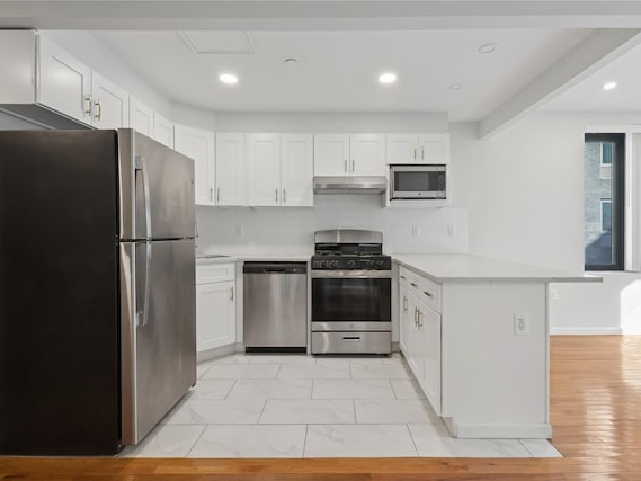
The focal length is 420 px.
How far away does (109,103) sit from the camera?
2781mm

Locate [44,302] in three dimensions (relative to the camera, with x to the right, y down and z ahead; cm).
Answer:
(-140, 32, 214)

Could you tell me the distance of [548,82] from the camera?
10.2 feet

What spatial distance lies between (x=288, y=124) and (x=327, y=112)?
1.37 feet

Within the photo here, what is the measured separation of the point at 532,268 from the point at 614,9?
4.71ft

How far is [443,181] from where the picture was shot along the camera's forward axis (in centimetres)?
413

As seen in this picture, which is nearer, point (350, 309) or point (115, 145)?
point (115, 145)

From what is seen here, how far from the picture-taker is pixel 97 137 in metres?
2.13

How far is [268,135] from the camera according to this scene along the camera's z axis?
4.27 meters

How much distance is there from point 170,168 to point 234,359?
198 cm

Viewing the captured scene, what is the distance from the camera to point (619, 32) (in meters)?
2.29

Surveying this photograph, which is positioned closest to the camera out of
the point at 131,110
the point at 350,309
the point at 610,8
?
the point at 610,8

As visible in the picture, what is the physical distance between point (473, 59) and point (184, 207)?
2.29 meters

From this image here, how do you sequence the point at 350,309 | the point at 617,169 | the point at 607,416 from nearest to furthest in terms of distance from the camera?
the point at 607,416
the point at 350,309
the point at 617,169

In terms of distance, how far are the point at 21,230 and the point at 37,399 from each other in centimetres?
86

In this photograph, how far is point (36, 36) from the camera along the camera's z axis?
2.15 m

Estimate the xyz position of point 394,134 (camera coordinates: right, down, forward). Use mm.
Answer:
(759, -1079, 4235)

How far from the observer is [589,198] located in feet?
15.3

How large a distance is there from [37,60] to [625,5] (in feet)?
9.66

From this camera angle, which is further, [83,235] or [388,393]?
[388,393]

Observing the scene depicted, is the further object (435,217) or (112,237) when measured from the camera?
(435,217)

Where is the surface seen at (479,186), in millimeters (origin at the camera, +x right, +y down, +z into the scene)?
(1782, -606, 4642)

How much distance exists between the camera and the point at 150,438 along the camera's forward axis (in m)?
2.34
